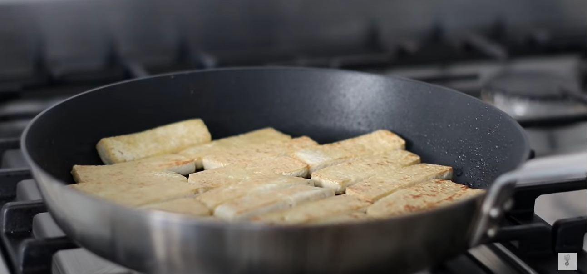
Calculate the distance from the black non-stick pan interior seen at (x=288, y=114) to the pan rim seen at (x=245, y=225). Measure in cm. Round it. Don't use digits.

Twenty-five centimetres.

So how far away from us is the pan rim in this picture, in cm? Round it. Don't use digits.

Fifty-one centimetres.

The black non-stick pan interior: how long, in cm? Round it. Don't use digits.

Thirty-two centimetres.

